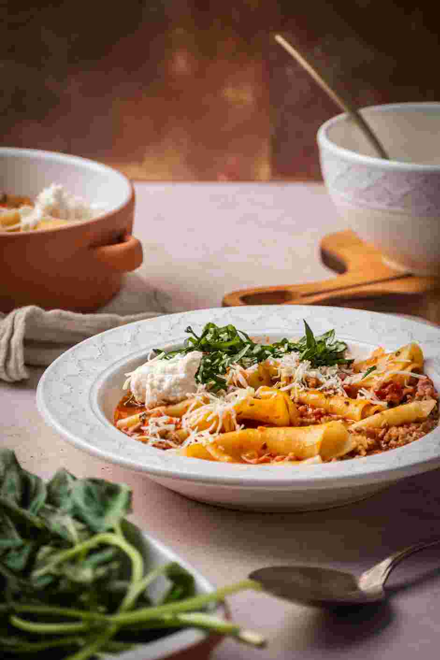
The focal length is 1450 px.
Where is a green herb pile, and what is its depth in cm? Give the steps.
Position in the image: (254, 352)
Endpoints: (157, 352), (346, 348)
Apparent size = √((346 − 157)² + (352 − 348)²) = 189 px
Actual size ≈ 11.5 cm
Depth = focal length × actual size / apparent size = 1450 × 11.5 / 189 = 88.2 cm
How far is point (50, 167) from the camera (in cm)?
117.7
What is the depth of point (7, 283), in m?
1.020
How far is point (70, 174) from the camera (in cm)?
117.2
